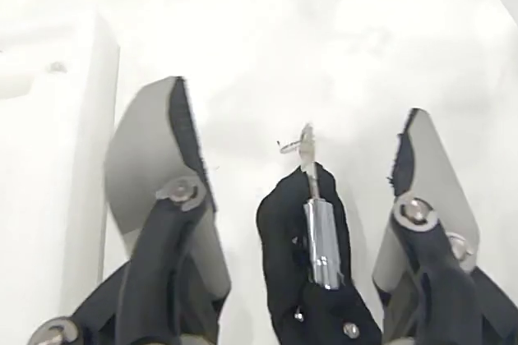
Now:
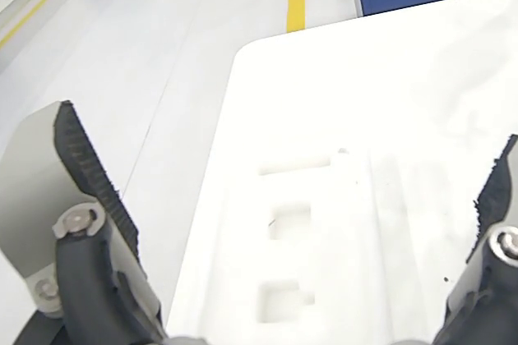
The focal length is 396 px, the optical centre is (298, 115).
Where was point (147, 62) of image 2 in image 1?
out of view
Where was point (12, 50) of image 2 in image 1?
out of view
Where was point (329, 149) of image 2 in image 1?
[35, 62]
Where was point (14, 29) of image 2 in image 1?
out of view
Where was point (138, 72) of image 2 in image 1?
out of view
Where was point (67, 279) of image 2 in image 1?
on the gripper
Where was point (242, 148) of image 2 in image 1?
out of view
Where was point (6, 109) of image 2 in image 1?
out of view
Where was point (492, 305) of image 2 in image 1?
on the gripper
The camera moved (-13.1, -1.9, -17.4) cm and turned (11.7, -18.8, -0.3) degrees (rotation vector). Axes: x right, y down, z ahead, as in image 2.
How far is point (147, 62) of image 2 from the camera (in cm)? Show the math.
In image 1: out of view, so can't triangulate
Estimated depth ≈ 217.1 cm
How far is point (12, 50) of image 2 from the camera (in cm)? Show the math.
In image 1: out of view, so can't triangulate
Estimated depth ≈ 286.7 cm
